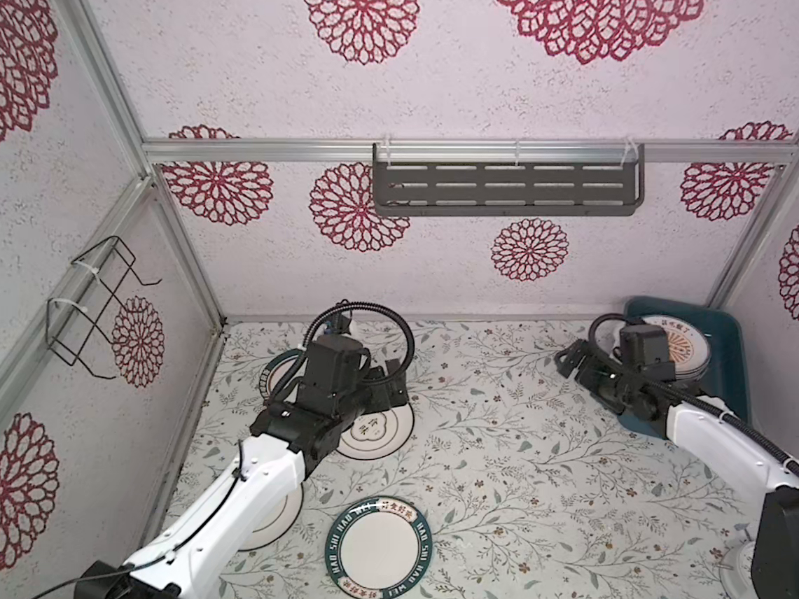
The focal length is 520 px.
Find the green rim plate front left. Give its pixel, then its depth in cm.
(377, 533), 90.7 cm
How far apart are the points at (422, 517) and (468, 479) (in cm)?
11.8
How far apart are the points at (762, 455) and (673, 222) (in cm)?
71.7
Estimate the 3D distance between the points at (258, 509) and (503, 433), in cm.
61.5
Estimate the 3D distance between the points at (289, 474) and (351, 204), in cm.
68.2
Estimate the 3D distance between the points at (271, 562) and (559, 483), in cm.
52.7
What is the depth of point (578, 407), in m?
1.089
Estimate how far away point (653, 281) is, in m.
1.228
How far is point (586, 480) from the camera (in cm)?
97.6
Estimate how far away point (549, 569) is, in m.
0.870
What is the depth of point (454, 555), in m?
0.882
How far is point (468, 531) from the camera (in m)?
0.911
